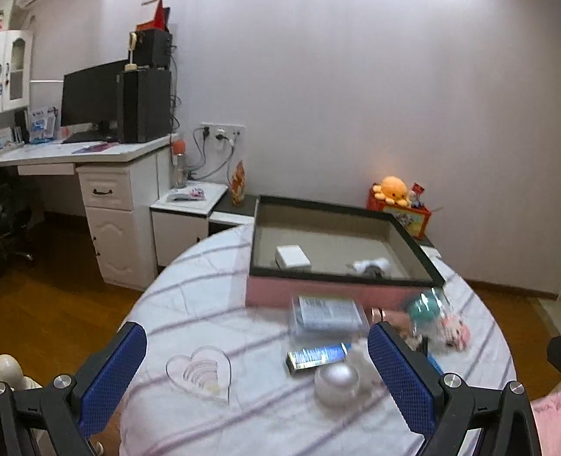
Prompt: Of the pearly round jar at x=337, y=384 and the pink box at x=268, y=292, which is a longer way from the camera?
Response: The pink box sits farther back.

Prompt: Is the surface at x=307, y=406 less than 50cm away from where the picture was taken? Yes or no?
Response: Yes.

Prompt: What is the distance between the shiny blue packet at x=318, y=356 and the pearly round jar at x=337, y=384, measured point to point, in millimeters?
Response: Roughly 51mm in a straight line.

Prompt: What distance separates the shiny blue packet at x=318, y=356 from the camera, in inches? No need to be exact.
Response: It's 10in away.

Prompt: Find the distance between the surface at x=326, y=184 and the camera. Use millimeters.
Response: Roughly 1474mm.

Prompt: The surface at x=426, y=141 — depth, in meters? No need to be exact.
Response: 1.31m or so.

